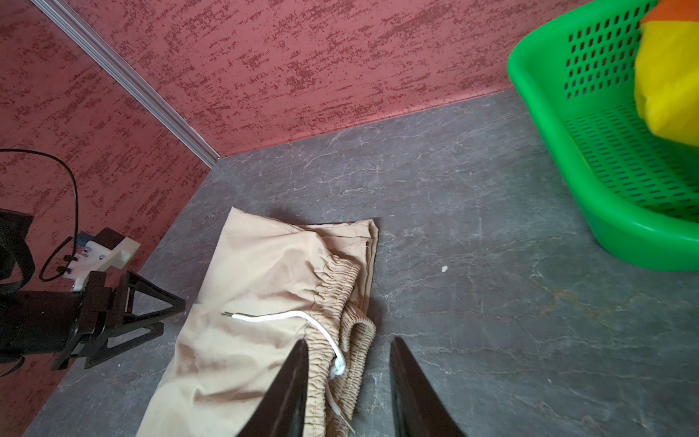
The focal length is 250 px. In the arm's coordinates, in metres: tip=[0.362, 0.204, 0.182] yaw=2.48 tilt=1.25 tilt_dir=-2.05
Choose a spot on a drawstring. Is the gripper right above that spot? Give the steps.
Drawstring: pixel (338, 369)
Going straight down, the gripper lands at: (434, 404)
Gap right in the image ≈ -0.072 m
Gap up in the image ≈ 0.024 m
Image right, in the arm's axes = (cos(yaw), sin(yaw)) = (cos(2.48), sin(2.48)) = (-0.789, 0.614)
Image up, in the arm's axes = (-sin(yaw), cos(yaw)) = (-0.614, -0.789)
Move = gap right × image right + gap up × image up = -0.072 × (-0.789, 0.614) + 0.024 × (-0.614, -0.789) = (0.042, -0.063) m
Goal = tip + move = (0.362, 0.204) + (0.042, -0.063) = (0.404, 0.141) m
Length of the move = √(0.042² + (-0.063)²) = 0.076 m
Lined up (within 0.02 m)? 0.076 ≥ 0.02, so no
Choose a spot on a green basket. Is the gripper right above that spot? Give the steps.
Green basket: pixel (630, 173)
Going straight down, the gripper lands at: (434, 404)
Gap right in the image ≈ 0.221 m
Gap up in the image ≈ 0.153 m
Image right, in the arm's axes = (cos(yaw), sin(yaw)) = (cos(2.48), sin(2.48)) = (-0.789, 0.614)
Image up, in the arm's axes = (-sin(yaw), cos(yaw)) = (-0.614, -0.789)
Move = gap right × image right + gap up × image up = 0.221 × (-0.789, 0.614) + 0.153 × (-0.614, -0.789) = (-0.268, 0.015) m
Goal = tip + move = (0.362, 0.204) + (-0.268, 0.015) = (0.094, 0.219) m
Length of the move = √((-0.268)² + 0.015²) = 0.268 m
Lined up (within 0.02 m)? 0.268 ≥ 0.02, so no
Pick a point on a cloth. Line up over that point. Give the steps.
Cloth: pixel (280, 267)
Going straight down, the gripper lands at: (434, 404)
Gap right in the image ≈ -0.155 m
Gap up in the image ≈ 0.139 m
Image right, in the arm's axes = (cos(yaw), sin(yaw)) = (cos(2.48), sin(2.48)) = (-0.789, 0.614)
Image up, in the arm's axes = (-sin(yaw), cos(yaw)) = (-0.614, -0.789)
Move = gap right × image right + gap up × image up = -0.155 × (-0.789, 0.614) + 0.139 × (-0.614, -0.789) = (0.037, -0.205) m
Goal = tip + move = (0.362, 0.204) + (0.037, -0.205) = (0.399, -0.001) m
Length of the move = √(0.037² + (-0.205)²) = 0.208 m
Lined up before moving (within 0.02 m)? 0.208 ≥ 0.02, so no
